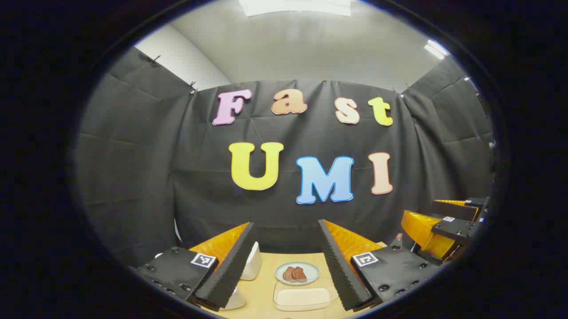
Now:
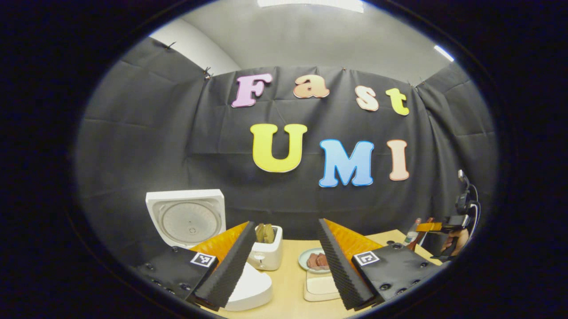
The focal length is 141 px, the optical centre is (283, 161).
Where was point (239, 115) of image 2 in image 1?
[219, 133]
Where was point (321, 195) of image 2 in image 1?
[298, 211]
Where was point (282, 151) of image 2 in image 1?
[259, 170]
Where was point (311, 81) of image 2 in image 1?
[290, 96]
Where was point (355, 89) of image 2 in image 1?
[334, 101]
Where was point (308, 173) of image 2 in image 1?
[285, 191]
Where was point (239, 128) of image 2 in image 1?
[219, 146]
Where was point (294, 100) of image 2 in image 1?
[272, 117]
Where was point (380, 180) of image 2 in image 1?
[360, 195]
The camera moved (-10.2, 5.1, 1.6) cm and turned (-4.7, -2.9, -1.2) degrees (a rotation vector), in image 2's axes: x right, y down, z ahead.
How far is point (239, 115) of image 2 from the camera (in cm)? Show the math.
Match in image 1: (219, 133)
Lens distortion: too large to triangulate
Estimated depth ≈ 91.8 cm
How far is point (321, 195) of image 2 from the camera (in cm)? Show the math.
Match in image 1: (298, 211)
Lens distortion: too large to triangulate
Estimated depth ≈ 81.8 cm
